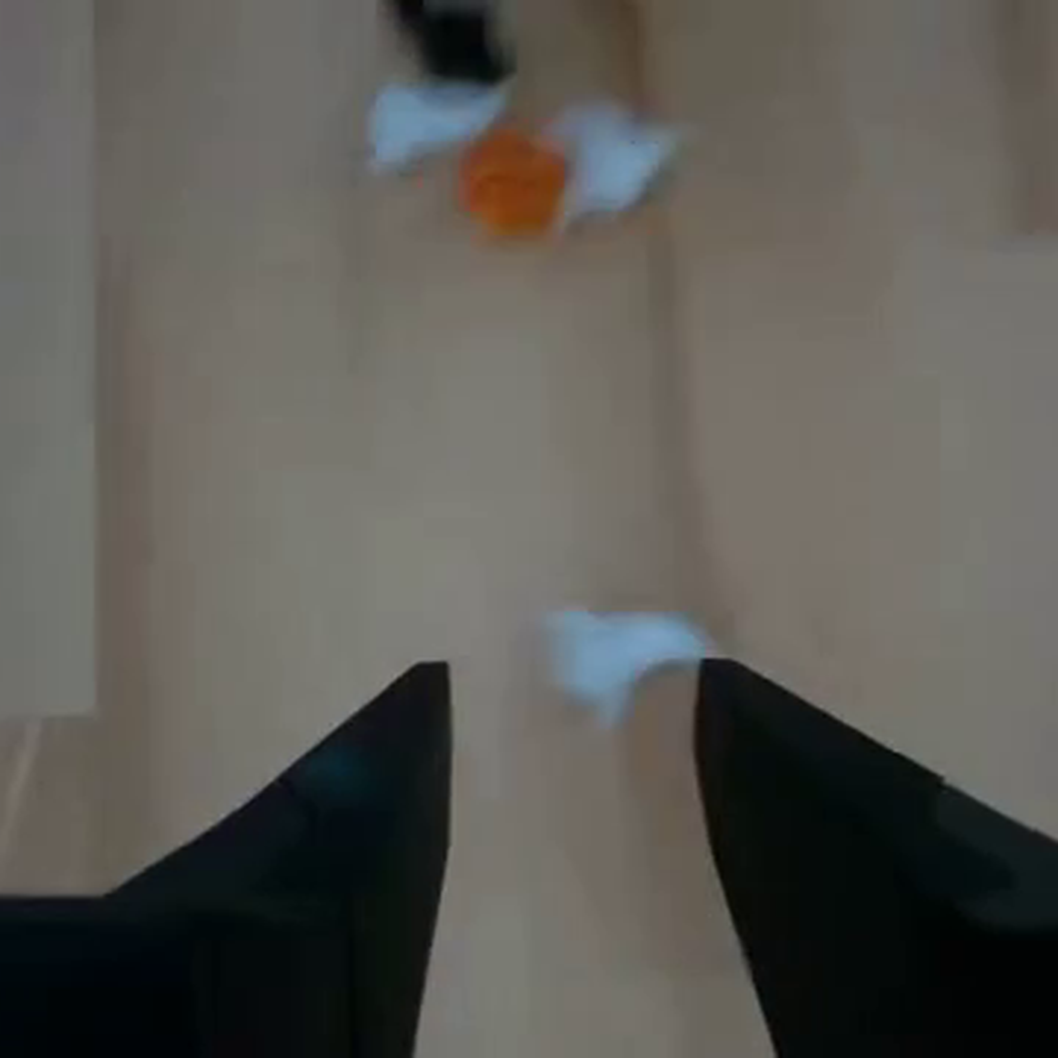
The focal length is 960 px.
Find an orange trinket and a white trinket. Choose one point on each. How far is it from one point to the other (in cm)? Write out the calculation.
Orange trinket: at (506, 183), depth ≈ 21.6 cm
White trinket: at (624, 653), depth ≈ 19.0 cm
Offset across the image ≈ 10.5 cm
Depth offset = 21.6 - 19.0 = 2.6 cm
Total distance = sqrt(offset across the image^2 + depth offset^2) = sqrt(10.5^2 + 2.6^2) = 10.8 cm
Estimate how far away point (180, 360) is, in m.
0.225
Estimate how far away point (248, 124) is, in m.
0.233
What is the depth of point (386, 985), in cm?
7.2
